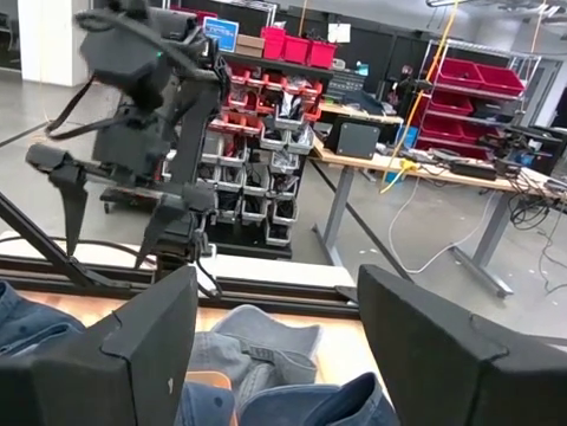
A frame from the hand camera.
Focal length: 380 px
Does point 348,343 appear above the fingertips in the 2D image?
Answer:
no
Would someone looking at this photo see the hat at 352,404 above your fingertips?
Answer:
no
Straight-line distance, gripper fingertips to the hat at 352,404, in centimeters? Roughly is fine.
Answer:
41
